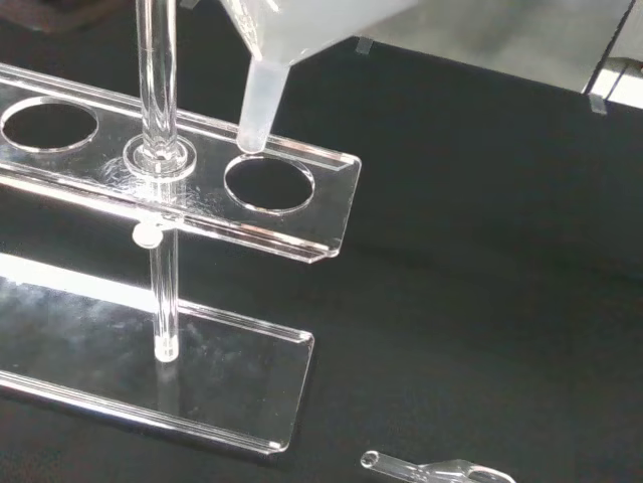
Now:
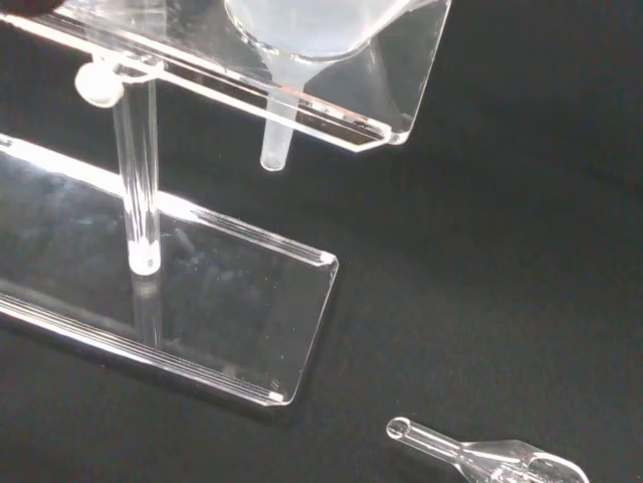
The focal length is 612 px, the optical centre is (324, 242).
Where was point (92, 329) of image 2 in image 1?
[129, 406]
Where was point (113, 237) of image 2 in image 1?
[140, 336]
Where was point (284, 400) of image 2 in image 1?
[281, 447]
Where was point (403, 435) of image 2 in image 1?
[373, 464]
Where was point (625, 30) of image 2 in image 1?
[527, 133]
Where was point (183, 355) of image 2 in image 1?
[201, 420]
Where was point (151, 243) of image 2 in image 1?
[171, 336]
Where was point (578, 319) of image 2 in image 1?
[503, 365]
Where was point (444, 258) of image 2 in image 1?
[396, 327]
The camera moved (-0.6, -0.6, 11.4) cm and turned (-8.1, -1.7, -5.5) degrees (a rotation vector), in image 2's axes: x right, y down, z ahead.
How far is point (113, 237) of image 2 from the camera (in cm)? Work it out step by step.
Match in image 1: (140, 336)
Lens distortion: small
With the camera's turn undone = (140, 336) rotated by (8.1, 1.7, 5.5) degrees = (157, 232)
Shift in x = 157 - 113 = 44 px
Pixels from centre = 157 - 324 = -167 px
Depth = (focal length · move right - pixels from centre · move ahead) / shift = (612 · (-0.6) - (-167) · 11.4) / 44 = (-367.2 - (-1903.8)) / 44 = 1536.6 / 44 = 34.9 cm
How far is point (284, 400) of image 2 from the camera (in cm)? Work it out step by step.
Match in image 1: (281, 447)
Lens distortion: small
With the camera's turn undone = (281, 447) rotated by (8.1, 1.7, 5.5) degrees = (286, 350)
Shift in y = 350 - 400 = -50 px
Pixels from centre = 350 - 242 = 108 px
Depth = (focal length · move down - pixels from centre · move ahead) / shift = (612 · (-0.6) - 108 · 11.4) / (-50) = (-367.2 - 1231.2) / (-50) = -1598.4 / (-50) = 32.0 cm
